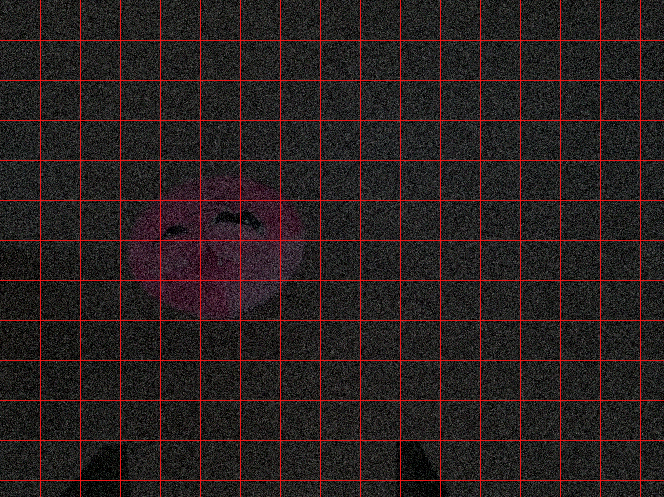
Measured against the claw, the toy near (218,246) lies left.
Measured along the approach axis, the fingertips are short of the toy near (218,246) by 0.235 m.
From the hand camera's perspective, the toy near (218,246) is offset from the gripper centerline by 0.065 m up.
